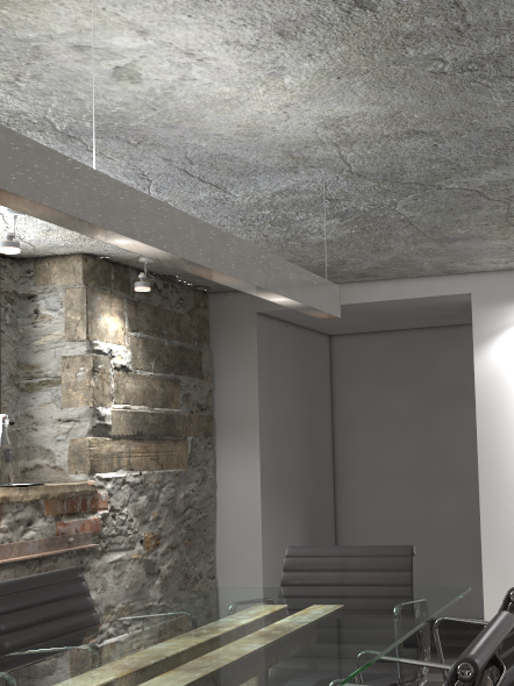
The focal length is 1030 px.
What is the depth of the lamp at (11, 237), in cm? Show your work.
Edge pixels: (10, 211), (9, 255)
Real size ≈ 17.2 cm
Size in pixels = √((10 − 9)² + (255 − 211)²) = 44 px
Depth = focal length × real size ÷ size in pixels = 1030 × 17.2 ÷ 44 = 402.6 cm
